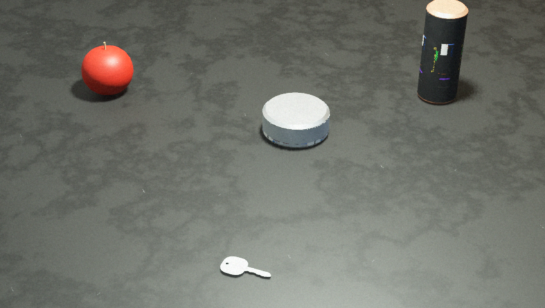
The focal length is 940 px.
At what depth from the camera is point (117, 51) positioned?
125.0 cm

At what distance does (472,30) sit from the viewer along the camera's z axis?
1.444m

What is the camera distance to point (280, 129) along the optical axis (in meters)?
1.158

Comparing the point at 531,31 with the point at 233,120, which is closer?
the point at 233,120

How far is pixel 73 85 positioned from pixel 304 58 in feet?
1.089

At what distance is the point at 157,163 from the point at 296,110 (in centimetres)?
18.7

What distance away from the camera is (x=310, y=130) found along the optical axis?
1158 mm

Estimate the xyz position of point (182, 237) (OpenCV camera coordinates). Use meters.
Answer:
(-0.098, 0.091, 1.029)

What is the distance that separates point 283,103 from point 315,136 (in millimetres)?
64

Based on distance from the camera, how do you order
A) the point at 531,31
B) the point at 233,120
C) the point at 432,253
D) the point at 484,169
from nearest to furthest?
the point at 432,253 < the point at 484,169 < the point at 233,120 < the point at 531,31

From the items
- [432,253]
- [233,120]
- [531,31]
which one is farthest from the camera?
[531,31]

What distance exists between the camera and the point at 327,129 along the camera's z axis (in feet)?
3.890

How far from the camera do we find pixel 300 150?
1.170m

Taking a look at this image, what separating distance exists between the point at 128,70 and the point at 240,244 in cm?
35.0

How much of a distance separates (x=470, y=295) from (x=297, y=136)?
1.024ft

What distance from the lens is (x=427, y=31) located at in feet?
3.981

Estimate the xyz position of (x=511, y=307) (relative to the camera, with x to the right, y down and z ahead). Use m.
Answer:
(0.240, 0.154, 0.943)

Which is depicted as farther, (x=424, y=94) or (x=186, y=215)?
(x=424, y=94)

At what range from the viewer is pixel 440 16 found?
3.901 ft

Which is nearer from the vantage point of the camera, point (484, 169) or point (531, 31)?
point (484, 169)

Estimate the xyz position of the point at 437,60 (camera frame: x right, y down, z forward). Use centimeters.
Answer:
(21.5, -12.2, 122.3)

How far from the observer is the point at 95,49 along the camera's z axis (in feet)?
4.114

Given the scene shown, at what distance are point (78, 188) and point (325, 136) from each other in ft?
1.027
